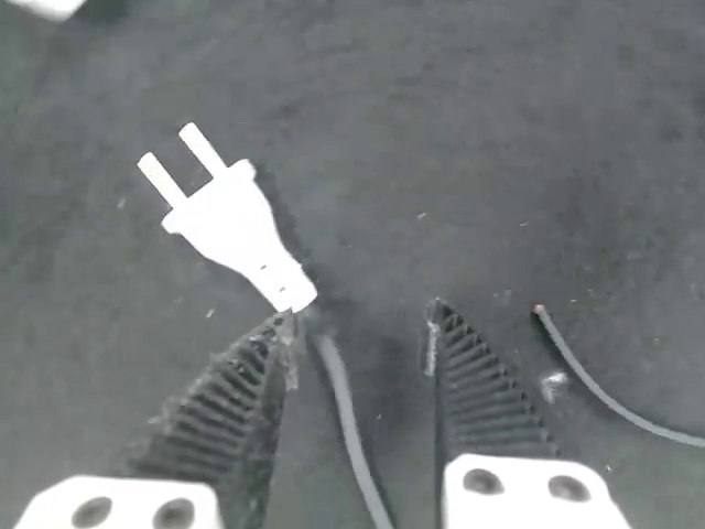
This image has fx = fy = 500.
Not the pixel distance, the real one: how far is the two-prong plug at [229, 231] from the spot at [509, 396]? 8.0 cm or so.
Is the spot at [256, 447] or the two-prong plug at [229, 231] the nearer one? That would be the spot at [256, 447].
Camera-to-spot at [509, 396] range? It's roughly 9.5 cm from the lens.
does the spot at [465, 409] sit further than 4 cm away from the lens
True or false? true
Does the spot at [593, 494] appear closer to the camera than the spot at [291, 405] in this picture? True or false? true
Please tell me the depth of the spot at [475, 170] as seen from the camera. That's 14.1 cm.
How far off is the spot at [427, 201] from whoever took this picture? I'd estimate 14.1 cm.
